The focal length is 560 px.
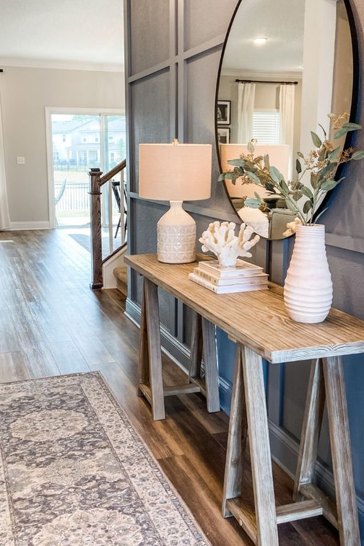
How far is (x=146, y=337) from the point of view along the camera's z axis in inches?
108

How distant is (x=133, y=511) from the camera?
1909 millimetres

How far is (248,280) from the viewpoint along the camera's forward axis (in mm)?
2074

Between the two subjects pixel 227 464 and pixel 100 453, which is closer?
pixel 227 464

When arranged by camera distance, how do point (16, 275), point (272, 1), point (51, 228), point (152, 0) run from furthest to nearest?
1. point (51, 228)
2. point (16, 275)
3. point (152, 0)
4. point (272, 1)

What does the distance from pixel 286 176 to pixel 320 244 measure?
49 cm

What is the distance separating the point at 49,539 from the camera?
5.77 ft

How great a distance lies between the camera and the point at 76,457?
2244 millimetres

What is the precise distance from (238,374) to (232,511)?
450 mm

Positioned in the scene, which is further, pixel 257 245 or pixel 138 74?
pixel 138 74

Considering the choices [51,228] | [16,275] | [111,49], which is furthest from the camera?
[51,228]

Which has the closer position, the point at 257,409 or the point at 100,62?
the point at 257,409

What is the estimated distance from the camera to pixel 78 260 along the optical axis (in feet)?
21.4

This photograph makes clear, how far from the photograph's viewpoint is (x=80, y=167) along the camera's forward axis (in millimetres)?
9541

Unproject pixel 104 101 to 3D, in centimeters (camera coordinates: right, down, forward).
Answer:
(-132, -293, 934)

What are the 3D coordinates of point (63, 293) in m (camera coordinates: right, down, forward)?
(-1.07, 0.18, 4.97)

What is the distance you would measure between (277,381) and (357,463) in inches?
19.6

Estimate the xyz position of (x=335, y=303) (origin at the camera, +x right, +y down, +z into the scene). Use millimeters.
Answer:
(502, 99, 1847)

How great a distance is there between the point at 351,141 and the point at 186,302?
0.76 m

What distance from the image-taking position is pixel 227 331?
1.65m

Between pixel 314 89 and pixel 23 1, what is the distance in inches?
177

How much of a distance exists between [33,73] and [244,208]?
755 centimetres

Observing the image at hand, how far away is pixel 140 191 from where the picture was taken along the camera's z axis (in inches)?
104
